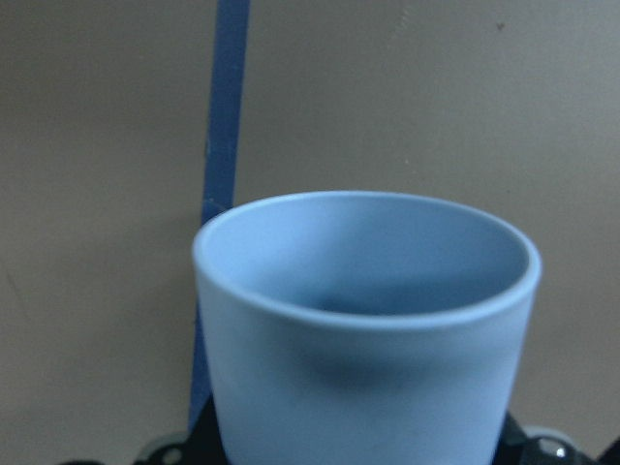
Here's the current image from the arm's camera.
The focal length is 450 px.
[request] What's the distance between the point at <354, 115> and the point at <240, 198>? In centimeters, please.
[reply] approx 4.8cm
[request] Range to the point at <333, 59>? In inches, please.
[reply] Around 5.9in.
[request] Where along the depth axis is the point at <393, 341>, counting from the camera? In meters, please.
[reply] That's 0.097m.
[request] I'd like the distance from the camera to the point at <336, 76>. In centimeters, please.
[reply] About 15.2cm.
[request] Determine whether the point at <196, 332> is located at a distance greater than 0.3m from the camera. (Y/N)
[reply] N
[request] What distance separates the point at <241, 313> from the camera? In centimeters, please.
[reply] Approximately 10.5cm.
